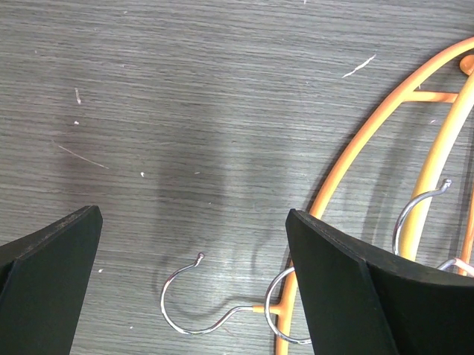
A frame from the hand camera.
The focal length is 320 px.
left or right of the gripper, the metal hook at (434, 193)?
right
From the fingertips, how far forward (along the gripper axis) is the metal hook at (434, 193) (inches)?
1.2 in
